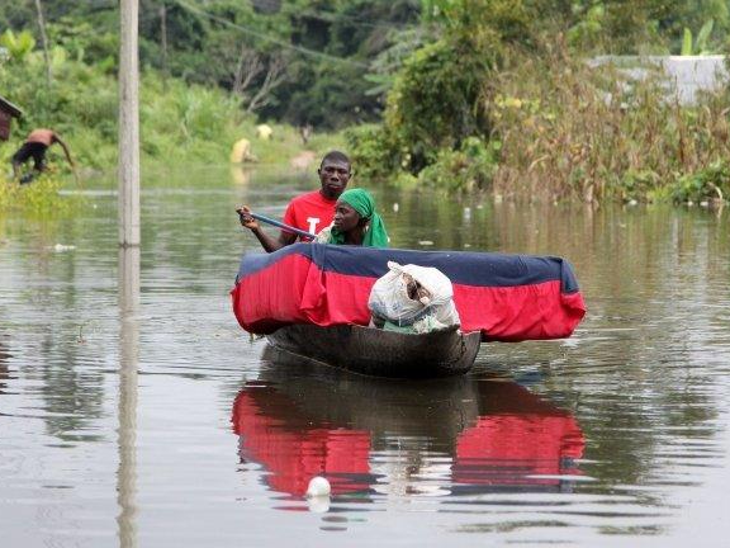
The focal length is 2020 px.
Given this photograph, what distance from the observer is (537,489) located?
9.32 m

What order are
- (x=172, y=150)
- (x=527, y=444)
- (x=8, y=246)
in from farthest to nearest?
(x=172, y=150), (x=8, y=246), (x=527, y=444)

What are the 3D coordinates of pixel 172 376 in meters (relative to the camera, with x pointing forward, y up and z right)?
(13.36, -0.67, -1.27)

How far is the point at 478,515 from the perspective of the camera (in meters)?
8.68

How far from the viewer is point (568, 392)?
12.7 meters

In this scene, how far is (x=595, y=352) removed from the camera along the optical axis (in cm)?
1489

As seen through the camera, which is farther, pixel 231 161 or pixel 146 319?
pixel 231 161

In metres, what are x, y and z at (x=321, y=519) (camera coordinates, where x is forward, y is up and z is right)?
(8.63, -1.05, -0.19)

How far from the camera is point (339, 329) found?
1325cm

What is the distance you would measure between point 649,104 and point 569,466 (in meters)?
28.4

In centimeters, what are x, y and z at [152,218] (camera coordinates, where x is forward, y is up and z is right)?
(3368, 92, -354)

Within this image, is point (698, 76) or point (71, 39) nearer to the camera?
point (698, 76)

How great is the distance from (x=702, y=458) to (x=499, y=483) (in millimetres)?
1283

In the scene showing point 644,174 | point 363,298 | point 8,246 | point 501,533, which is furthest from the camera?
point 644,174

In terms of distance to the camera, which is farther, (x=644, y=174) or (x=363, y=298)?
(x=644, y=174)

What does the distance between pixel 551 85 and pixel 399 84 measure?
34.2ft

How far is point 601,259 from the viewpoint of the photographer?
2360 centimetres

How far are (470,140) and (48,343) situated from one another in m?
32.0

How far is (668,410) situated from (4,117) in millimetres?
14193

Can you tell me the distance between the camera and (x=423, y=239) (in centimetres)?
2808

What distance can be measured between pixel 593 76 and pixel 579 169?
235 centimetres

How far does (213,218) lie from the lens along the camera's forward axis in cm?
3383

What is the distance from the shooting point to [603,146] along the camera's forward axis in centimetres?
3765
